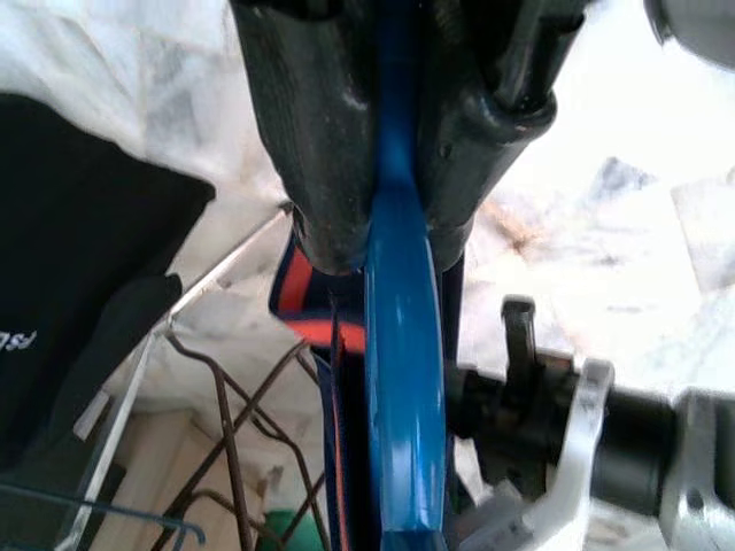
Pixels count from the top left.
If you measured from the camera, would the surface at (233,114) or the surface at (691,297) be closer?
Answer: The surface at (233,114)
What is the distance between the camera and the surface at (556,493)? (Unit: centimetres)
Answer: 17.6 cm
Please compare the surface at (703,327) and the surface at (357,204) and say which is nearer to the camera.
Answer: The surface at (357,204)
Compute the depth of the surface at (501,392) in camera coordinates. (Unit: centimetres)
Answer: 22.9 cm
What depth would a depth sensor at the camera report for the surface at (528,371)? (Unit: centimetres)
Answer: 22.9 cm
